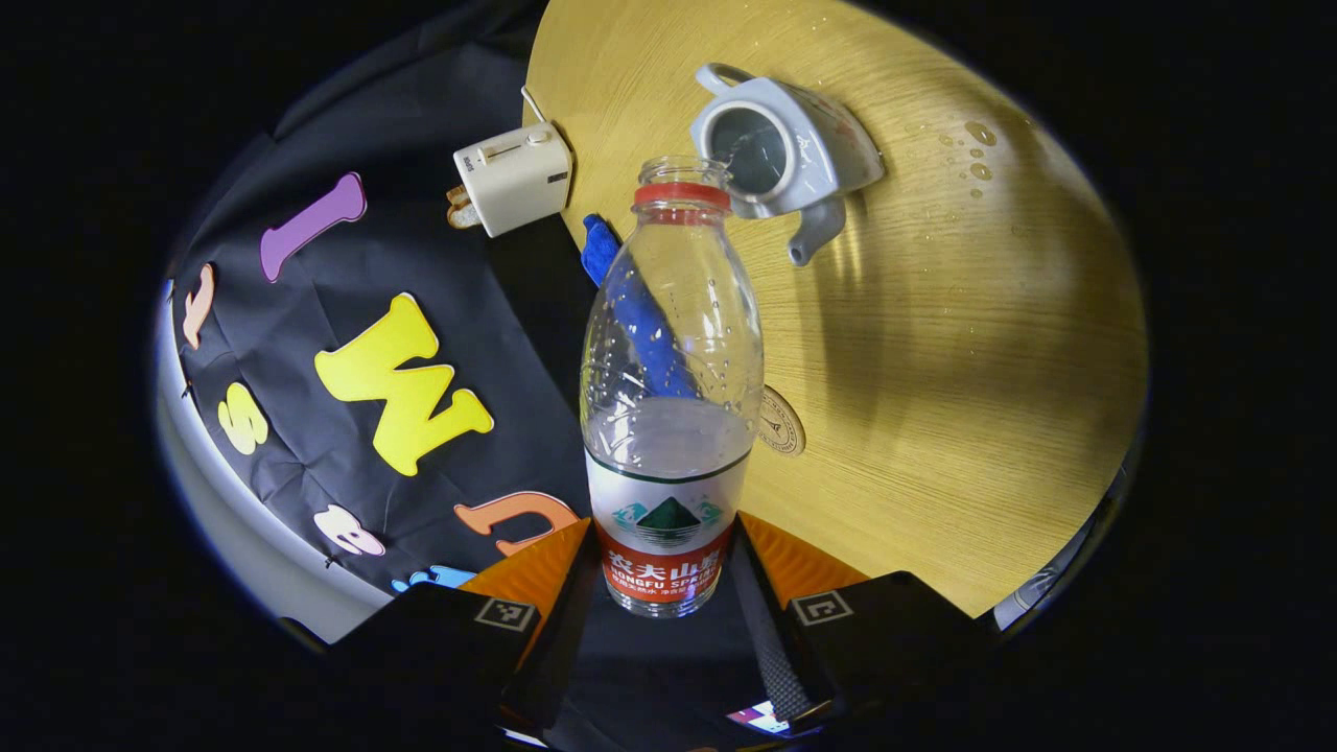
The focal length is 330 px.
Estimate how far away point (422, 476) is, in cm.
55.9
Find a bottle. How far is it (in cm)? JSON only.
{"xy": [671, 369], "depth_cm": 9.2}
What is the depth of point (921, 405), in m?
0.162
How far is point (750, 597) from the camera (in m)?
0.090
